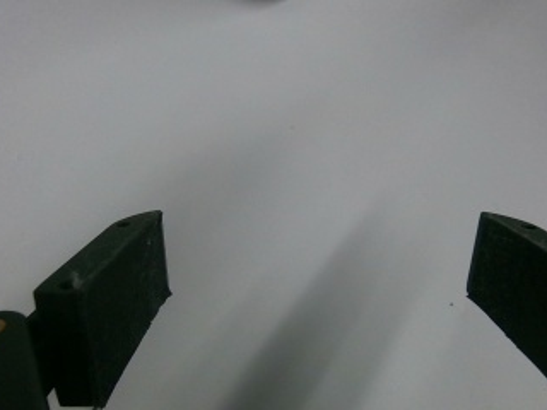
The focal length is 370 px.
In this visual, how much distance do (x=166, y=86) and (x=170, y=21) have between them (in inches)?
1.68

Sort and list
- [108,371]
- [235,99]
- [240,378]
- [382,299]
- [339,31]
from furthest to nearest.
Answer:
[339,31] > [235,99] > [382,299] > [240,378] > [108,371]

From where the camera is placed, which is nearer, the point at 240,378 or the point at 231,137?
the point at 240,378

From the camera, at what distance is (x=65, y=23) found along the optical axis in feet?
0.597

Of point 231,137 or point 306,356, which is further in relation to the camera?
point 231,137

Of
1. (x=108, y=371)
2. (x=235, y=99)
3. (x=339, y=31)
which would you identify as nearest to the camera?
(x=108, y=371)

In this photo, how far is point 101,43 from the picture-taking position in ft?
0.593

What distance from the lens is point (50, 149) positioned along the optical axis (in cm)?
15.6

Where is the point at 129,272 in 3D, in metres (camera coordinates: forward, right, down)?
(0.079, -0.030, 0.014)

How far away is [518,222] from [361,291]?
7.7 centimetres

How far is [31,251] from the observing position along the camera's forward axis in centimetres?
13.9

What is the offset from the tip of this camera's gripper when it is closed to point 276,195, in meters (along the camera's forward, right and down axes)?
(0.052, -0.012, -0.012)

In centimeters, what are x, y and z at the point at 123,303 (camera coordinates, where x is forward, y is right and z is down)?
(7.7, -3.1, 2.0)

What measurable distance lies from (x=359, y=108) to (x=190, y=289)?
124 mm

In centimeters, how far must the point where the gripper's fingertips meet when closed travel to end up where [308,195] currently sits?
5.6

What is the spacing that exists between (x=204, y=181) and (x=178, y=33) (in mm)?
86

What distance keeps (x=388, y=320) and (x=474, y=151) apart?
0.108 m

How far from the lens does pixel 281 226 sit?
0.159 meters

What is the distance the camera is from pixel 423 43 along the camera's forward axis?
22.5 cm

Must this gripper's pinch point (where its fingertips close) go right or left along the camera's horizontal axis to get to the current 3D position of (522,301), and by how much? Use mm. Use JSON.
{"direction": "right", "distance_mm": 42}

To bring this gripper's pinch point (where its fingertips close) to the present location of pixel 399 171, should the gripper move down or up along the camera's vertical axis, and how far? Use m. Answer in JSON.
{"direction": "up", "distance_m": 0.024}

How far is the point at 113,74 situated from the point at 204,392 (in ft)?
0.471

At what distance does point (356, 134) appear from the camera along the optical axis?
18.6 centimetres

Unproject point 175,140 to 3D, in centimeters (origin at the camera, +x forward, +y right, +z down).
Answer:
(16.7, -4.4, -2.9)

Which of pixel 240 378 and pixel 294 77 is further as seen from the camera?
pixel 294 77

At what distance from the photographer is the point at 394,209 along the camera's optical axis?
173 mm

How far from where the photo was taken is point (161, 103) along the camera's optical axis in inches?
6.83
